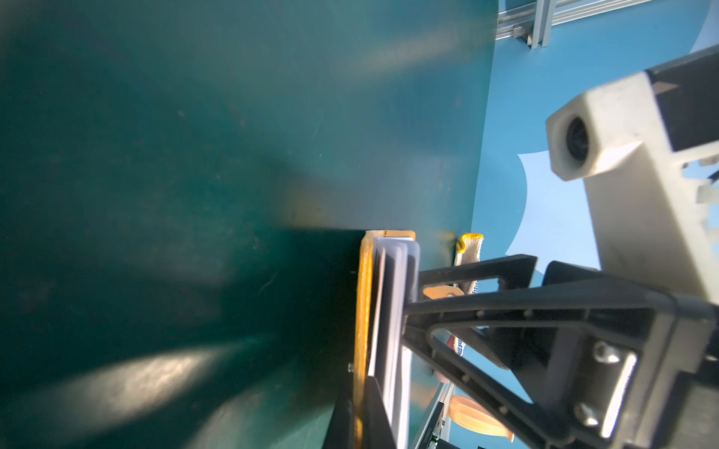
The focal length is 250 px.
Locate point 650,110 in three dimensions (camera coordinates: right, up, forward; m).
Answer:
(0.103, 0.045, 0.088)

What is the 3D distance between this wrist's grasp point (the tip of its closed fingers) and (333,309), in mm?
45

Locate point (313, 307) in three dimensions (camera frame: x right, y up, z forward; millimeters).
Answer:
(-19, -26, 118)

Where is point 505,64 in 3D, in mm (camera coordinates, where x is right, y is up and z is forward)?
(341, 388, 566)

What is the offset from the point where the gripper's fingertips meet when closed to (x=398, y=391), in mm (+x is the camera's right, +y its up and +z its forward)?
(25, -22, 45)

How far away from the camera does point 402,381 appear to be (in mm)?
143

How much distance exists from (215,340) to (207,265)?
23mm

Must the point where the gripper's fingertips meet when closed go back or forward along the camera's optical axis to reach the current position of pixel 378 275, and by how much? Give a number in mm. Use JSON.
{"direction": "forward", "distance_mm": 24}

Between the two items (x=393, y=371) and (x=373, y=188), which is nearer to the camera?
(x=393, y=371)

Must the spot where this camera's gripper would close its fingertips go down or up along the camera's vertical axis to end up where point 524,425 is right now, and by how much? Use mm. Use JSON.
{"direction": "down", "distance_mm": 20}

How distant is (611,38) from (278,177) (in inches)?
29.55

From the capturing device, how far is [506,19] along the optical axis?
20.99 inches

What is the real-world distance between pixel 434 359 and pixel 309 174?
3.92 inches

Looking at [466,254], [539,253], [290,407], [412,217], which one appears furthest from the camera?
[539,253]

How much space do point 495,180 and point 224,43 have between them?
2.134 ft

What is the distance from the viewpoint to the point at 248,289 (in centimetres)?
8.6

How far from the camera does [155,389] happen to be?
2.59 inches

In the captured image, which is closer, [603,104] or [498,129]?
[603,104]

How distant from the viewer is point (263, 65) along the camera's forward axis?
0.081 m

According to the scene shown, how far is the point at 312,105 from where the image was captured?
0.102 meters

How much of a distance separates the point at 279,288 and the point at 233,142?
50mm

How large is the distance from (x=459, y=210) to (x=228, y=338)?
1.344 ft

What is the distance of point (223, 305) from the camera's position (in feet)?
0.260

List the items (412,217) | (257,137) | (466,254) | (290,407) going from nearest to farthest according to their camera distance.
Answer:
(257,137), (290,407), (412,217), (466,254)

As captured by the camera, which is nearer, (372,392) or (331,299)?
(372,392)

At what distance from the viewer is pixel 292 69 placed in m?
0.091

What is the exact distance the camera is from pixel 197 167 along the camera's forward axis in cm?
6.8
